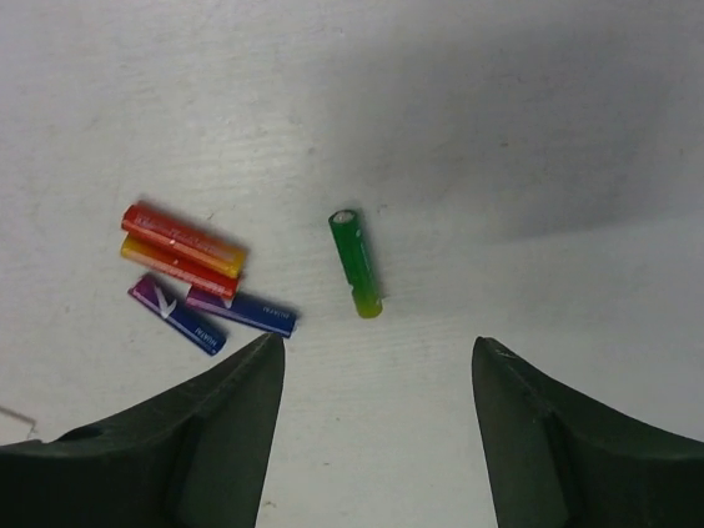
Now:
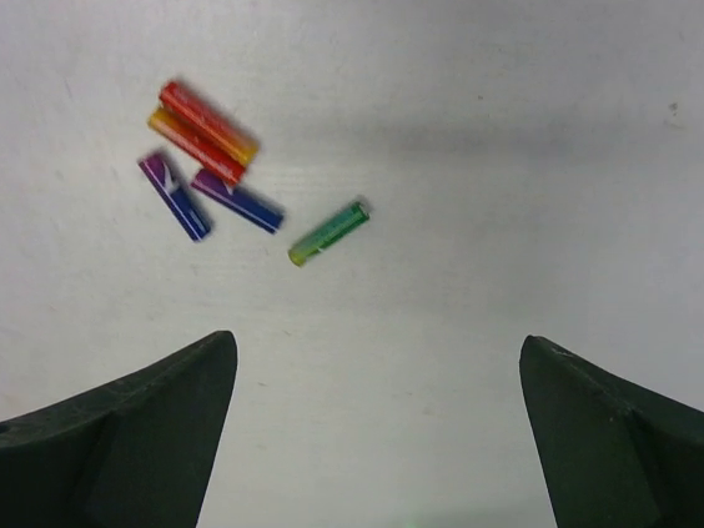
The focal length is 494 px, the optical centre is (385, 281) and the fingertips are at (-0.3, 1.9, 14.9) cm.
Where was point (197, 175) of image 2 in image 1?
[189, 294]
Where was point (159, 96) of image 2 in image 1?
[122, 227]
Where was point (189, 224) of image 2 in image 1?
[199, 340]
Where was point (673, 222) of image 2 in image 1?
out of view
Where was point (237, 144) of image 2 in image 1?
[219, 258]
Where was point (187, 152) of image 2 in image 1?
[171, 275]
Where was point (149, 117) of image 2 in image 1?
[120, 249]
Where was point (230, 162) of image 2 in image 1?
[218, 277]
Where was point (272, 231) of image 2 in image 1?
[286, 335]
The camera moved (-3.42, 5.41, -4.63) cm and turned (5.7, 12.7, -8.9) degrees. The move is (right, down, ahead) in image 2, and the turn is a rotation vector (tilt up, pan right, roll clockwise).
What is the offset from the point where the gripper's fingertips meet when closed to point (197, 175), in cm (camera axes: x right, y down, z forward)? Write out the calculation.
Same point in image 1: (189, 294)
Lens distortion: small
With the camera's turn undone = (189, 294) rotated by (-5.7, -12.7, 8.9) degrees = (43, 304)
Parallax in x = 43 − 197 = -154 px
Pixels from centre = 43 − 385 = -342 px
Depth = (focal length × move right − pixels from centre × move ahead) / parallax = (494 × (-3.42) − (-342) × (-4.63)) / (-154) = (-1689.48 − 1583.46) / (-154) = -3272.94 / (-154) = 21.3 cm
Right of the camera = (x − centre x) × depth / focal length = (197 − 385) × 21.3 / 494 = -8.1 cm
Down from the camera = (y − centre y) × depth / focal length = (175 − 281) × 21.3 / 494 = -4.6 cm
Offset = (right, down, depth) − fingertips = (-8.1, -4.6, 21.3) − (-0.3, 1.9, 14.9) = (-7.8, -6.5, 6.4) cm
Would closing now pinch that exact spot? no
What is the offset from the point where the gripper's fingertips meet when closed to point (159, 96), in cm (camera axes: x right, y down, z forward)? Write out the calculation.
Same point in image 1: (122, 227)
Lens distortion: small
With the camera's turn undone = (122, 227) rotated by (-5.7, -12.7, 8.9) degrees = (-25, 216)
Parallax in x = -25 − 159 = -184 px
Pixels from centre = -25 − 385 = -410 px
Depth = (focal length × move right − pixels from centre × move ahead) / parallax = (494 × (-3.42) − (-410) × (-4.63)) / (-184) = (-1689.48 − 1898.3) / (-184) = -3587.78 / (-184) = 19.5 cm
Right of the camera ≈ -9.1 cm
Down from the camera ≈ -7.4 cm
Offset = (right, down, depth) − fingertips = (-9.1, -7.4, 19.5) − (-0.3, 1.9, 14.9) = (-8.8, -9.3, 4.6) cm
Would closing now pinch that exact spot? no
